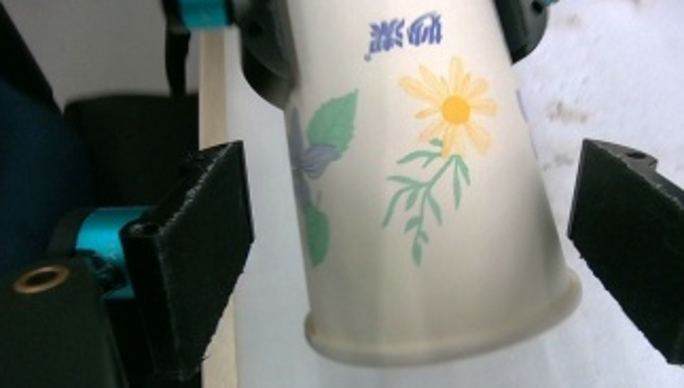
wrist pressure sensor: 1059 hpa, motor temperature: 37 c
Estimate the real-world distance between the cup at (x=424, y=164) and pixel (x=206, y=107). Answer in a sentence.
The distance is about 7.0 inches.
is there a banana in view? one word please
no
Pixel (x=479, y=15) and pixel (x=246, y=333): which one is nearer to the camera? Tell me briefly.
Looks like pixel (x=479, y=15).
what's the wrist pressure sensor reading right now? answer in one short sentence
the wrist pressure sensor reads 1059 hpa.
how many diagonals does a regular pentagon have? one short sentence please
a regular pentagon has five diagonals.
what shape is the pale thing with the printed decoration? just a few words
a tapered cylinder
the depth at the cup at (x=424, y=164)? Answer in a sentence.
I'd say 3.9 inches.
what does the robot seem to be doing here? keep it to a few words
handling a paper cup
